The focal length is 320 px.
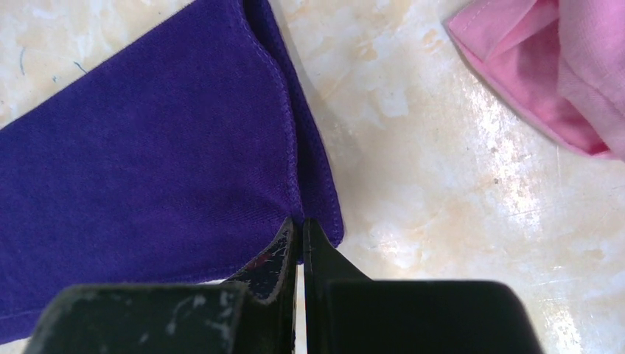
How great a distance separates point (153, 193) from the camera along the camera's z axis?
0.656ft

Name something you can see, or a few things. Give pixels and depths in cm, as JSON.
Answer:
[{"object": "crumpled pink towel", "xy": [559, 66], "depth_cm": 10.7}, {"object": "purple towel", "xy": [147, 147], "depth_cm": 19.3}]

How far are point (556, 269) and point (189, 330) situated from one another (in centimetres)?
17.7

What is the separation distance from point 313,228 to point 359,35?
0.091 m

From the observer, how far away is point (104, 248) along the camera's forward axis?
0.738 feet

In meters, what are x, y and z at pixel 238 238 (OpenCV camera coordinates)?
(-0.044, 0.035, 0.190)

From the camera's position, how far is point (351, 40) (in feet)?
0.489

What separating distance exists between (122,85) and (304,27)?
0.115 meters

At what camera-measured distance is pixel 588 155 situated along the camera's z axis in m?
0.125

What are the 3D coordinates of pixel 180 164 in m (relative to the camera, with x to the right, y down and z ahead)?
(-0.079, -0.009, 0.189)

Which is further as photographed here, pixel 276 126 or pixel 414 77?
pixel 276 126

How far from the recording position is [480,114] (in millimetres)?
142

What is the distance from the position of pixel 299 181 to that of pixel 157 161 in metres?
0.091

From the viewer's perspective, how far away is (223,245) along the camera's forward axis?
0.639 feet

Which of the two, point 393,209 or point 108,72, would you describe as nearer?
point 393,209

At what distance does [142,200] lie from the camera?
204mm

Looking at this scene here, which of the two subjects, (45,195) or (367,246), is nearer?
(367,246)

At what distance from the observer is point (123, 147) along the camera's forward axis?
0.648 feet
